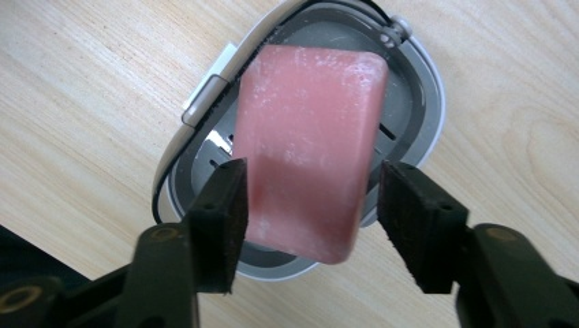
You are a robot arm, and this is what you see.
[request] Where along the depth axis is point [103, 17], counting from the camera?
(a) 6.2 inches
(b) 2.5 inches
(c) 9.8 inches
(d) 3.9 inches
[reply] (a)
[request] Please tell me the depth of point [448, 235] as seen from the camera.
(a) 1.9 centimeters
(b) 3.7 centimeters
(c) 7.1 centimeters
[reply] (c)
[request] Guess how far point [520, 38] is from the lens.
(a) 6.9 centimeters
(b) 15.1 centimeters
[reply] (b)
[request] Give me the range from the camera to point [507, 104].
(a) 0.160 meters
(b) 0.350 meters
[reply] (a)
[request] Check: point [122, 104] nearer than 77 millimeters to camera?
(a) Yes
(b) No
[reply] (b)
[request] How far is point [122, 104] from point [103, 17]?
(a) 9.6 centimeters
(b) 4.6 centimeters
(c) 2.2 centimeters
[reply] (b)
